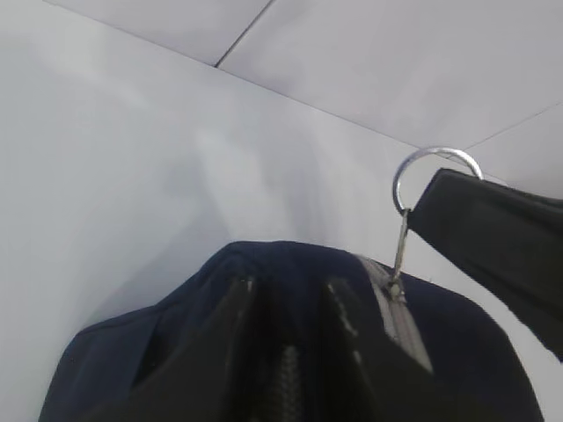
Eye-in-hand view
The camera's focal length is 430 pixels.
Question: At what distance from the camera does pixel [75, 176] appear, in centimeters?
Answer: Around 31.0 centimeters.

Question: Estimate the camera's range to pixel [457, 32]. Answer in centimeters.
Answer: That's 41.8 centimeters.

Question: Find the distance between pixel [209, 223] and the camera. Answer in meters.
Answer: Estimated at 0.368 meters.

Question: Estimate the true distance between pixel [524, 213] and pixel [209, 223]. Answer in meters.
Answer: I'd say 0.266 meters.

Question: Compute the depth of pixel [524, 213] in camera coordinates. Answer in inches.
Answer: About 5.6 inches from the camera.

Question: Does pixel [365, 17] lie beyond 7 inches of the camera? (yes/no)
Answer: yes

